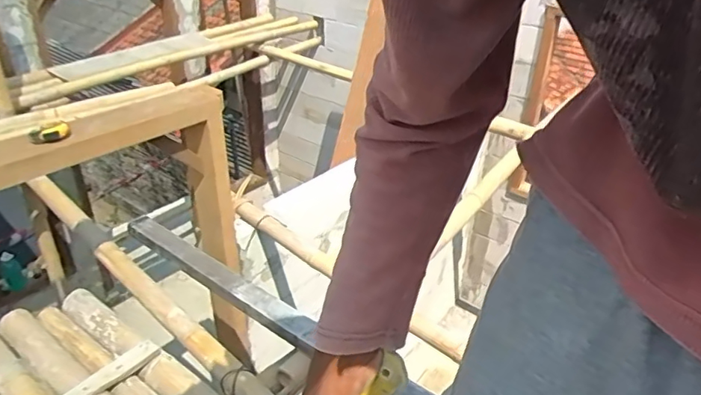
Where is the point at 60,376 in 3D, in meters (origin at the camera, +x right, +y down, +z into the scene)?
(-0.623, 0.384, 1.119)

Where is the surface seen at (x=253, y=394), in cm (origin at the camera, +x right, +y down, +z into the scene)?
(-20.7, 42.2, 111.7)

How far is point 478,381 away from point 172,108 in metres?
1.181

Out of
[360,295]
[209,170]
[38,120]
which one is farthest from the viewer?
[38,120]

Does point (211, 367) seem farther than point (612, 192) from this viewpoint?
Yes

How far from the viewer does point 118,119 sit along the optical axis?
1254 millimetres

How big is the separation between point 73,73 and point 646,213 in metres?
2.702

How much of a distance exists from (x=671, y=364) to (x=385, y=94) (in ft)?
0.791

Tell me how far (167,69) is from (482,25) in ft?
8.861

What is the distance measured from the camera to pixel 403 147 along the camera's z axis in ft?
1.212

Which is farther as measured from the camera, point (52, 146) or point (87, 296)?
point (87, 296)

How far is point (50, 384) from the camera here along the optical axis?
1.105 meters

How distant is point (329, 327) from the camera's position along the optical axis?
411mm

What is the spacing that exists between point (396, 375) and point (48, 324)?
1067 mm

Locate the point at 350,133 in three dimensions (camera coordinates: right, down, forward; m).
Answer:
(-0.002, -0.318, 2.594)

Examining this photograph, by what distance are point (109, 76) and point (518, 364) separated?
257.1 centimetres

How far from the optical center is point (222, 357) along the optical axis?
3.839ft

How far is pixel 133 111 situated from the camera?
4.270 ft

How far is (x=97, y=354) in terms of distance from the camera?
116.2cm

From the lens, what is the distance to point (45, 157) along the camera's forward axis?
1127mm

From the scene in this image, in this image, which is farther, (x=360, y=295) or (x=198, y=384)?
(x=198, y=384)

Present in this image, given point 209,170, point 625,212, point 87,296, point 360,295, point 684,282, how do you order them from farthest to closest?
point 209,170
point 87,296
point 360,295
point 625,212
point 684,282

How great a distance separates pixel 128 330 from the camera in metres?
1.227
